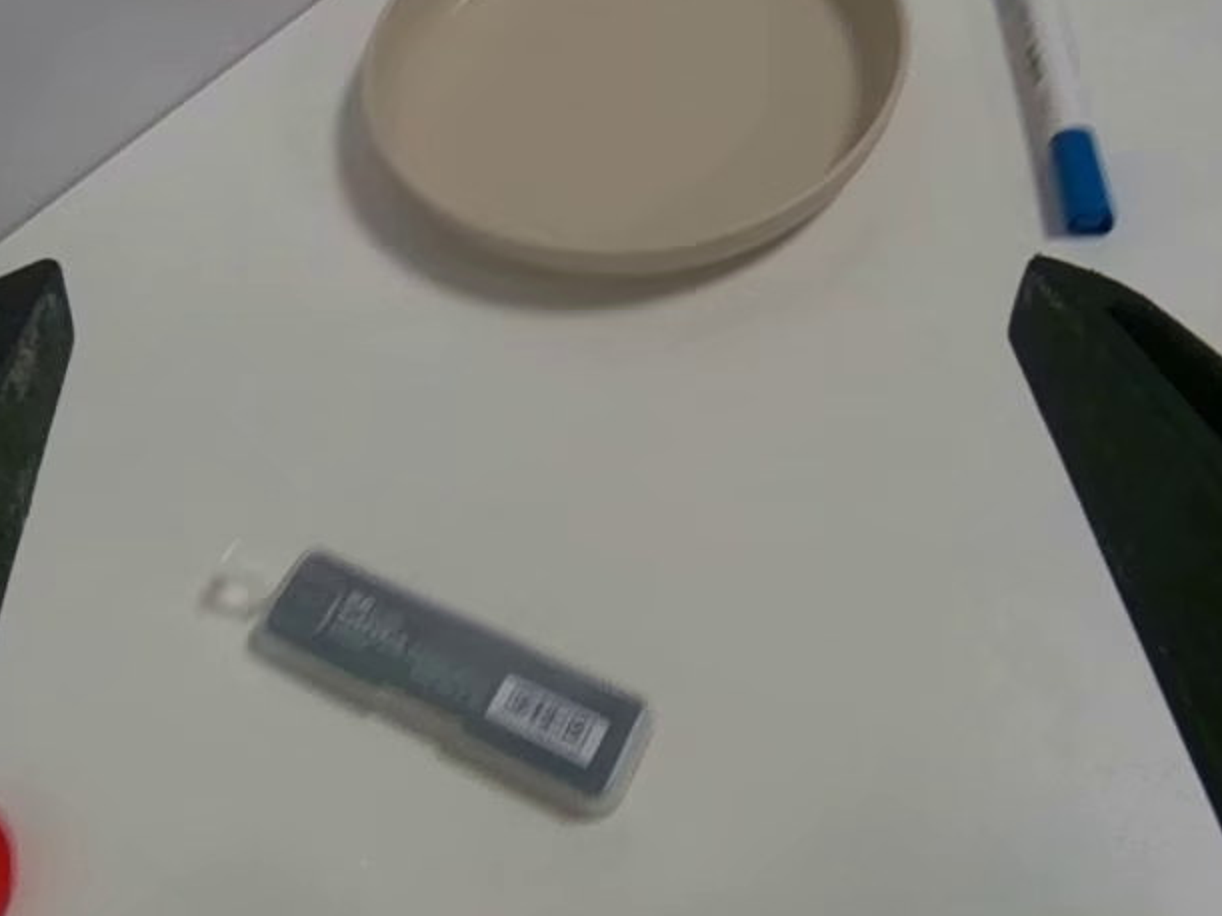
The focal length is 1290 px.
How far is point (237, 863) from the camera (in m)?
0.393
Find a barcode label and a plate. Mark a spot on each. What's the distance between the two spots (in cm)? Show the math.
Barcode label: pixel (533, 713), depth ≈ 38.3 cm
Plate: pixel (631, 73), depth ≈ 53.5 cm
Gap in the image plane ≈ 22.5 cm
Depth gap = 53.5 − 38.3 = 15.2 cm
Straight-line distance = √(gap in the image plane² + depth gap²) = √(22.5² + 15.2²) = 27.2 cm
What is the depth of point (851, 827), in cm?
36.2
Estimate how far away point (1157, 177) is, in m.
0.458
